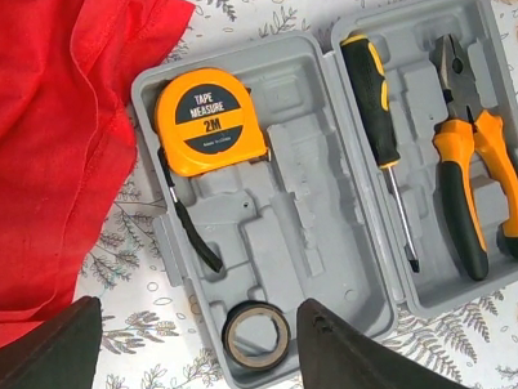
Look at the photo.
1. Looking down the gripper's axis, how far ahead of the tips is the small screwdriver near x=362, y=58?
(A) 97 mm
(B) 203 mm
(B)
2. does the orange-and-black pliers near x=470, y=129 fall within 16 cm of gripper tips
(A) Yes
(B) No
(B)
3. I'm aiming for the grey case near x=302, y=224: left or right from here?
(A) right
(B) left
(A)
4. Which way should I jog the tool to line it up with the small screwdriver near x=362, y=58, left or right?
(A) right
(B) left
(A)
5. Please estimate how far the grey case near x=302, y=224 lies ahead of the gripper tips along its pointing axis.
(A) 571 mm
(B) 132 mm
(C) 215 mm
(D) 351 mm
(B)
